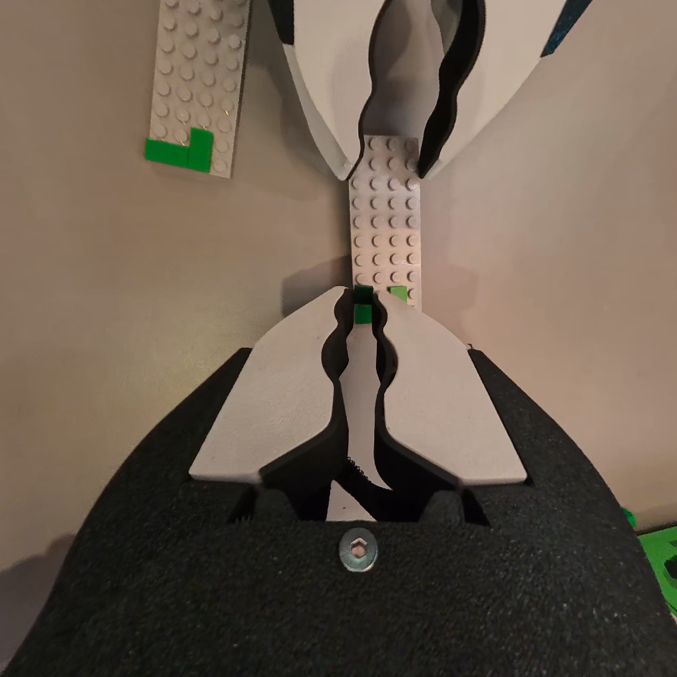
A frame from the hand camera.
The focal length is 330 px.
- Which has more distance from the camera: the spot at pixel x=336, y=58 or the spot at pixel x=283, y=230?
- The spot at pixel x=283, y=230.
- Is the distance from the camera to the spot at pixel x=523, y=45 smaller than the distance from the camera to the spot at pixel x=116, y=259? True or false?
- True.
- I'd like the distance from the camera to the spot at pixel x=529, y=294. Round it. Say it as you would aloud.
- Seventeen centimetres.
- the depth at the spot at pixel x=260, y=427? Round it. Say it as you would aloud.
- Seven centimetres.
- For this image, determine the depth of the spot at pixel x=196, y=454. Round it. Say it as you would aloud.
- Seven centimetres.
